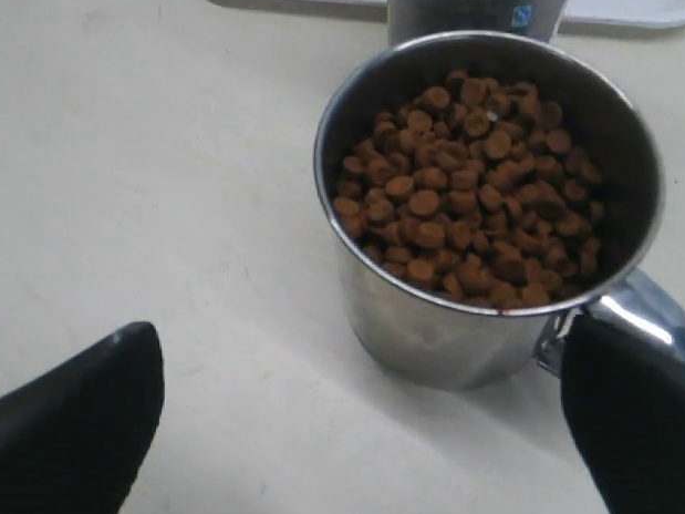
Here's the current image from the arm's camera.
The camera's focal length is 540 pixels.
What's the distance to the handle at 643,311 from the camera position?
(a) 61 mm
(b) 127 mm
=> b
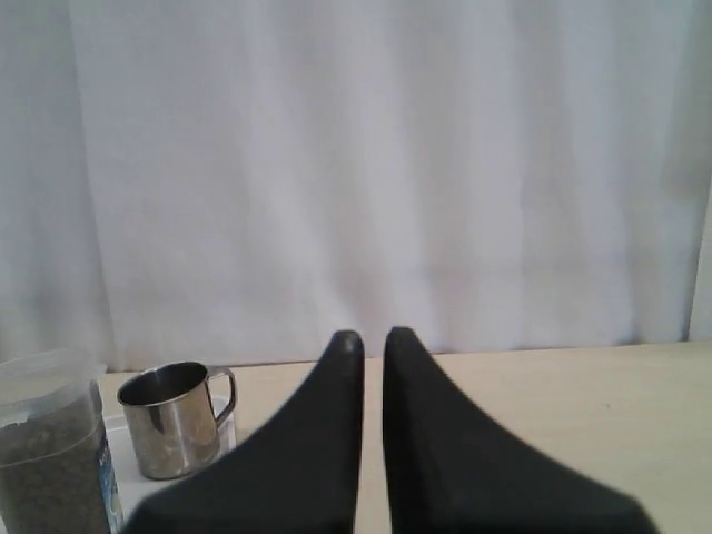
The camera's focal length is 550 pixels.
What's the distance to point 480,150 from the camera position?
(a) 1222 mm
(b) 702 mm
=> b
